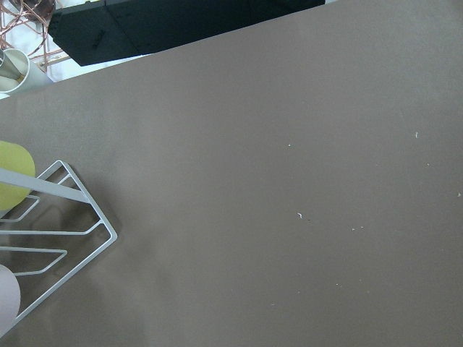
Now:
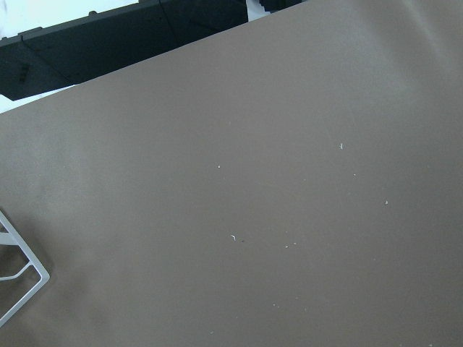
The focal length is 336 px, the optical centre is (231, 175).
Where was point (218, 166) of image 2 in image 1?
[289, 145]
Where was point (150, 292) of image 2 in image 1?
[214, 260]
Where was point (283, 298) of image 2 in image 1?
[347, 278]
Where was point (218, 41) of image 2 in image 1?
[295, 20]
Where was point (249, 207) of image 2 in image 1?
[317, 187]
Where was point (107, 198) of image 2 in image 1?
[176, 166]
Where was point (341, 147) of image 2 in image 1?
[415, 136]
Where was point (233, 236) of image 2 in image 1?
[299, 214]
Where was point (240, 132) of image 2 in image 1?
[313, 113]
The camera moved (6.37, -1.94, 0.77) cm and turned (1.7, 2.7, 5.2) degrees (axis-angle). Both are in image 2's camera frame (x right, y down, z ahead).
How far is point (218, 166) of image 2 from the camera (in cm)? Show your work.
In image 1: (289, 145)
Lens distortion: small
With the camera's turn undone = (289, 145) rotated by (-1.7, -2.7, -5.2) degrees = (270, 151)
Parallax in x = 270 − 218 = 52 px
Pixels from centre = 270 − 231 = 39 px
Depth = (focal length × move right − pixels from centre × move ahead) ÷ parallax = (336 × 6.37 − 39 × 0.77) ÷ 52 = (2140.32 − 30.03) ÷ 52 = 2110.29 ÷ 52 = 40.6 cm
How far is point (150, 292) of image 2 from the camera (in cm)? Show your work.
In image 1: (214, 260)
Lens distortion: small
With the camera's turn undone = (214, 260) rotated by (-1.7, -2.7, -5.2) degrees = (206, 273)
Parallax in x = 206 − 150 = 56 px
Pixels from centre = 206 − 231 = -25 px
Depth = (focal length × move right − pixels from centre × move ahead) ÷ parallax = (336 × 6.37 − (-25) × 0.77) ÷ 56 = (2140.32 − (-19.25)) ÷ 56 = 2159.57 ÷ 56 = 38.6 cm
